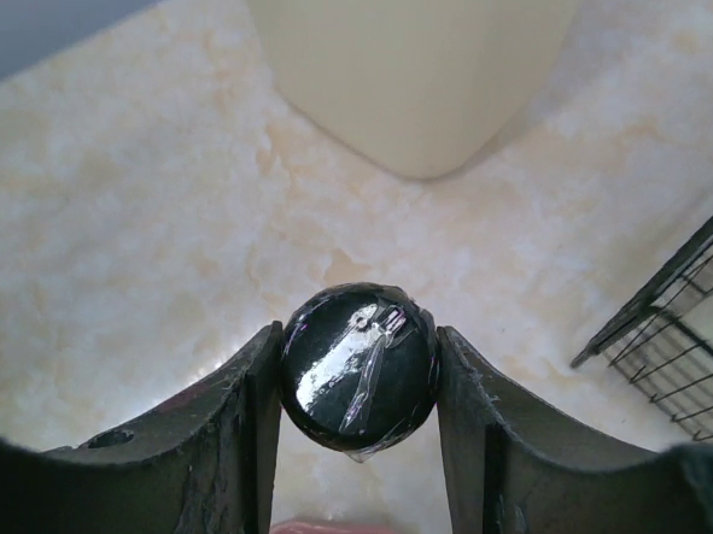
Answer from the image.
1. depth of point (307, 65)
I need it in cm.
33.0 centimetres.
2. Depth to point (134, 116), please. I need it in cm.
42.2 centimetres.
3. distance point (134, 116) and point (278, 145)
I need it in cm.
12.3 centimetres.
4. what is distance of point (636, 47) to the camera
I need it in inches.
16.4 inches.
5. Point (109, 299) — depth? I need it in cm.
35.5 centimetres.
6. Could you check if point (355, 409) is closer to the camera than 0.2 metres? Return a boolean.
True
